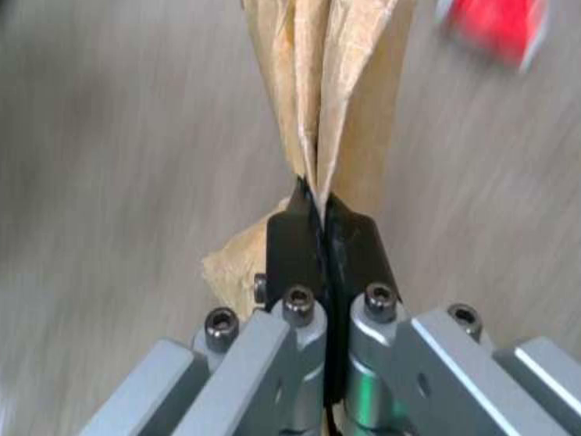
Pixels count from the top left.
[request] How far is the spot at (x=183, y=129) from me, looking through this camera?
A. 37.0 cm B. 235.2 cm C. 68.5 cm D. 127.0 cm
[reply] A
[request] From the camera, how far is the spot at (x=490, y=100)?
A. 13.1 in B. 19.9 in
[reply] A
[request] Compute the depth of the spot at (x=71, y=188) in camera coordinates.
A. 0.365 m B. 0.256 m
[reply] A
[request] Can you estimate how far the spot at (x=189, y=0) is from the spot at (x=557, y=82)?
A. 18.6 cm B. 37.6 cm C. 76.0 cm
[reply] B
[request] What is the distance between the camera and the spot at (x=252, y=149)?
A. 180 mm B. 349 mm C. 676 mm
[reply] B
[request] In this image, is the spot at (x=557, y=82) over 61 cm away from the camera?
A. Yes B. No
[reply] B
